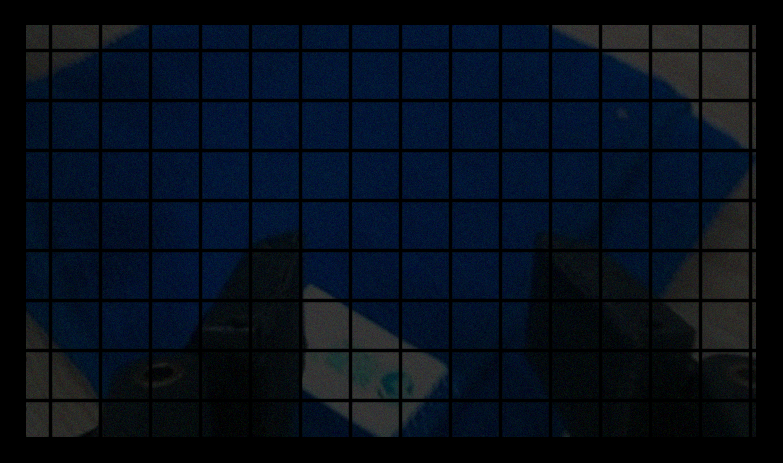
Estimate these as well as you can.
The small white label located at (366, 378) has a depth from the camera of 4.6 inches.
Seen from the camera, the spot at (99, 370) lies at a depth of 4.0 inches.
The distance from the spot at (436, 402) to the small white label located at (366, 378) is 0.6 inches.
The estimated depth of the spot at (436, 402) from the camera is 4.6 inches.
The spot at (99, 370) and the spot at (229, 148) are 2.8 inches apart.
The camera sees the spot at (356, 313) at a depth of 5.0 inches.
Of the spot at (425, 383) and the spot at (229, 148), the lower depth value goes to the spot at (425, 383).
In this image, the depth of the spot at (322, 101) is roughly 6.2 inches.
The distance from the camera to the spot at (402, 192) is 5.6 inches.
